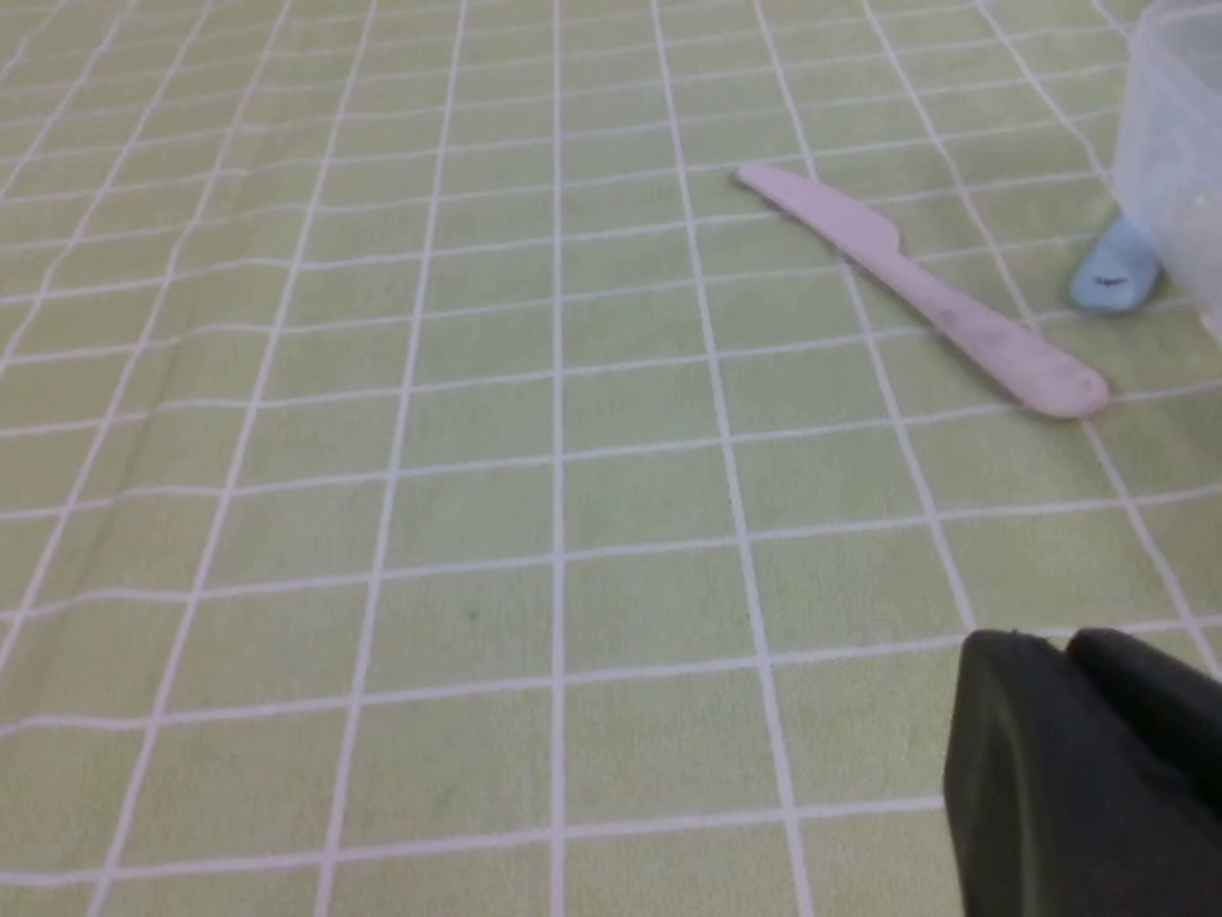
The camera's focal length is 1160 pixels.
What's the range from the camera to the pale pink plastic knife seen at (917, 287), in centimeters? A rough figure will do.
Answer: ~37 centimeters
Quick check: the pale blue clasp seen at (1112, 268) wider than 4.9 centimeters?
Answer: no
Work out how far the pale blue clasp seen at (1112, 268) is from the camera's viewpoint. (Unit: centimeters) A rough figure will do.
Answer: ~36 centimeters
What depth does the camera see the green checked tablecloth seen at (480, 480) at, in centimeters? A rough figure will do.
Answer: ~33 centimeters
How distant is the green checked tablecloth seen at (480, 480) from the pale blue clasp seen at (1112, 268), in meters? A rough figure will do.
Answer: ~0.20 meters
